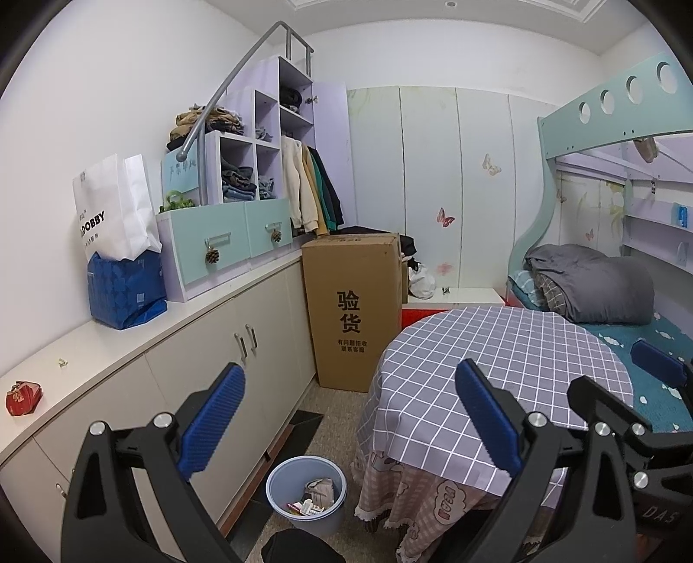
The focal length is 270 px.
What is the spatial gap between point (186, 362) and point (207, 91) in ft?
4.423

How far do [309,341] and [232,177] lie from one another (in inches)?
35.38

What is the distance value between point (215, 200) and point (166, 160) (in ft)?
1.262

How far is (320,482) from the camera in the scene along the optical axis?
0.728m

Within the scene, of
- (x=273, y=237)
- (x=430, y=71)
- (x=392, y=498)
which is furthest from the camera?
(x=430, y=71)

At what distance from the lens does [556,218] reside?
141.6 cm

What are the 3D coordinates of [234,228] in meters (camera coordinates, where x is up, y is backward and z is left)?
(0.229, -0.928, 0.429)

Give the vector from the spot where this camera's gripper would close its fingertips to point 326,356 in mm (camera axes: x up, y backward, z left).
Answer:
(-325, -1263, 117)

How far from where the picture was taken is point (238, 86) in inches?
44.81

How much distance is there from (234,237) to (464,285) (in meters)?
1.521

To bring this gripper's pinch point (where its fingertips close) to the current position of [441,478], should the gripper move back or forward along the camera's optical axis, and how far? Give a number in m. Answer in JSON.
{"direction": "forward", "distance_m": 0.149}

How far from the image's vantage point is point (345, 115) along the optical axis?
5.021 feet

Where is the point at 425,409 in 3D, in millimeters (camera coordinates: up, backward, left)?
(-184, -368, -118)

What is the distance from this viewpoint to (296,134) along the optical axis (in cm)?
161.3

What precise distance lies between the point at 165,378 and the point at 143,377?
2.84 inches

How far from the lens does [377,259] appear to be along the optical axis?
115.3 cm

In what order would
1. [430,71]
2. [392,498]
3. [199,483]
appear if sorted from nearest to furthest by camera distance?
1. [392,498]
2. [199,483]
3. [430,71]

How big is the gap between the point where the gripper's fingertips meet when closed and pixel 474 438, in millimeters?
292

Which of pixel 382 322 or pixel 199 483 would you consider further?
pixel 382 322

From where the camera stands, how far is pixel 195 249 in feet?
2.467

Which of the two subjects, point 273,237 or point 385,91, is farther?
point 385,91

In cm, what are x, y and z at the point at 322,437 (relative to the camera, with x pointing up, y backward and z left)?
(-69.1, -110.3, 12.2)

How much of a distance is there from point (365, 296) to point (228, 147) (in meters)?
0.916

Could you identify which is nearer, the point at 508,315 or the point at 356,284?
the point at 508,315

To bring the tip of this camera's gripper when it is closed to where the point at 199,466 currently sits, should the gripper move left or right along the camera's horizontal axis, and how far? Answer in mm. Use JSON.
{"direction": "left", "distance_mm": 49}

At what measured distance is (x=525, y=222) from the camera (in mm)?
1511

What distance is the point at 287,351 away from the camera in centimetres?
116.5
